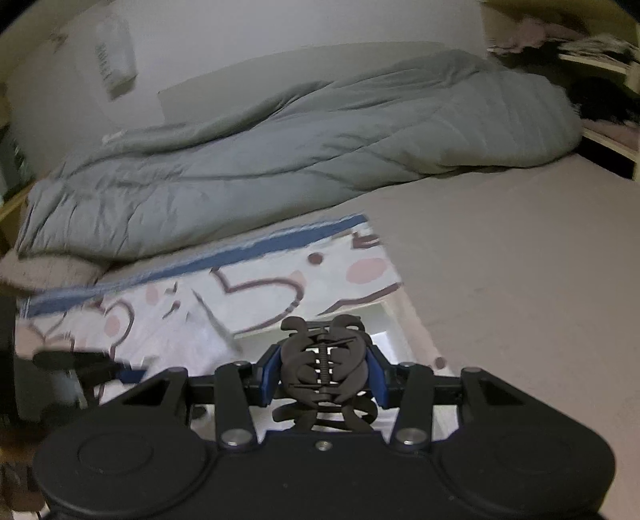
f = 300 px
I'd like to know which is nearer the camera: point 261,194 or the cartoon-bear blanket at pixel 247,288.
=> The cartoon-bear blanket at pixel 247,288.
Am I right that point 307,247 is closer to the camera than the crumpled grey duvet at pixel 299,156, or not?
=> Yes.
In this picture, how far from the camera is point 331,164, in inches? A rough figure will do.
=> Approx. 25in.
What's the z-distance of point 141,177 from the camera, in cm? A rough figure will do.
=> Approx. 70cm.
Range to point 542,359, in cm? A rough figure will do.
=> Approx. 28cm.
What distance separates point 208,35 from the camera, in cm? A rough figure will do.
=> Approx. 77cm.
